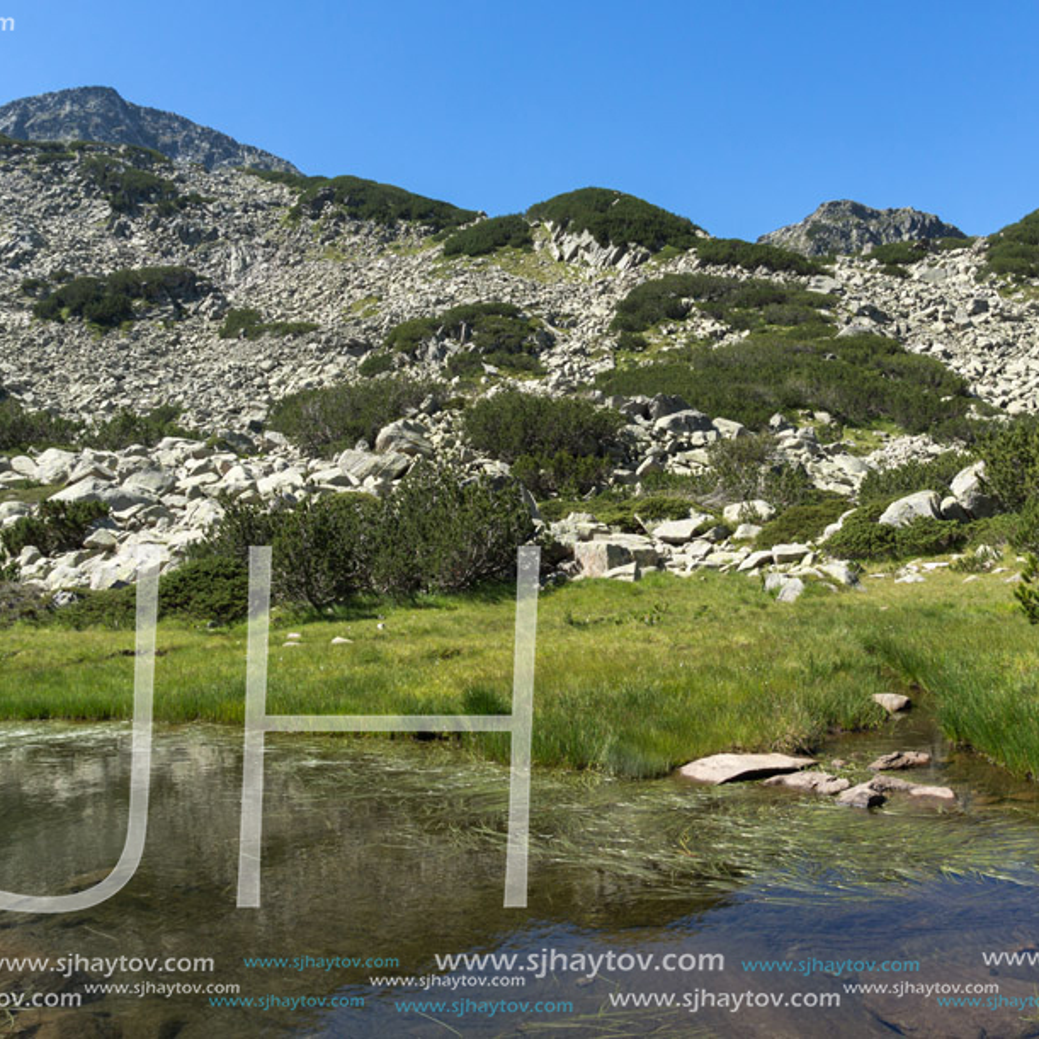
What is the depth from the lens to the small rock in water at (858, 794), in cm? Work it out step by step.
Opposite edges: (836, 797), (886, 797)
True size across the line of sight ≈ 40.6 cm
Apparent size = 886 - 836 = 50 px
Focal length ≈ 830 px
Depth = focal length · true size / apparent size = 830 · 40.6 / 50 = 674.0 cm
